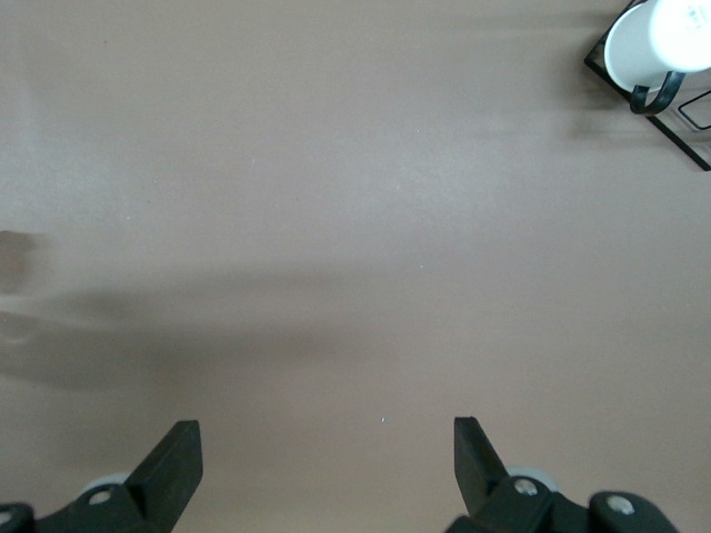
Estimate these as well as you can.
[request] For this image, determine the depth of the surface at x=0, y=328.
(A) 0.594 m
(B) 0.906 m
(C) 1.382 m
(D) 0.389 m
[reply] A
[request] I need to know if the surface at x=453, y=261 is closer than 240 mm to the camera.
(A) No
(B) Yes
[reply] A
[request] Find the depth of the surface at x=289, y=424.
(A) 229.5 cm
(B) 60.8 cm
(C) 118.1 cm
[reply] B
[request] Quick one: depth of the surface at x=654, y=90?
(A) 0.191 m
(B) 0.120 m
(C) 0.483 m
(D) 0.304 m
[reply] C
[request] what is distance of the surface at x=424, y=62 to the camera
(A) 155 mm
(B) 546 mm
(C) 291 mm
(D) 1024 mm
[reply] B
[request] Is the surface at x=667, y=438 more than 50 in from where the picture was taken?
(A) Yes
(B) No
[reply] B
